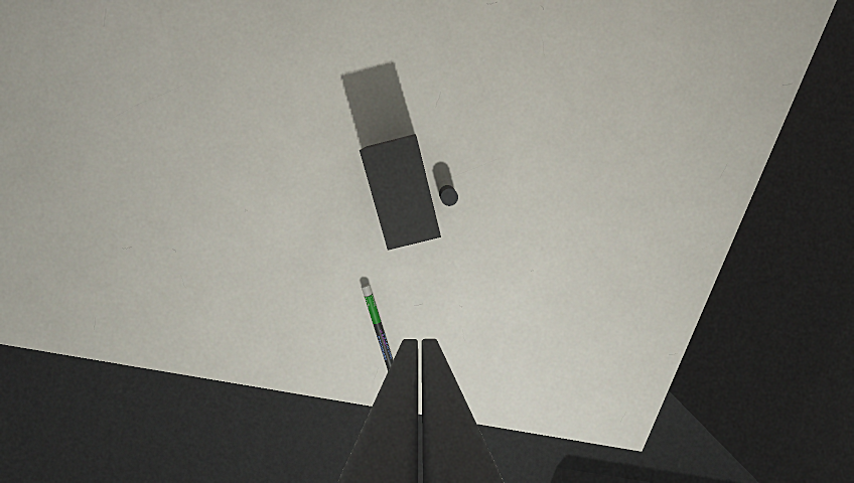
Are the gripper and the block aligned to within 4cm? (Y/N)
=> Y
Do we move right or left to line up with the spot at pixel x=404, y=178?
=> left
The cap relative to the end effector axis, up/down, as seen from the wrist camera (cm)?
=> up by 0.8cm
Find the offset of the spot at pixel x=508, y=363 from the fingertip point, expressed in the gripper frame. [cm]
=> right by 10.9cm / down by 20.5cm / forward by 33.7cm
Does the cap lie on the left-hand or right-hand side of the gripper?
=> right
What is the remaining forward travel for the fingers to reach the cap (cm)?
=> 30.5cm
Is the pen inside 90cm of the manipulator's finger tips? (Y/N)
=> Y
Approach-axis distance from fingertips to the block, please. [cm]
=> 26.1cm
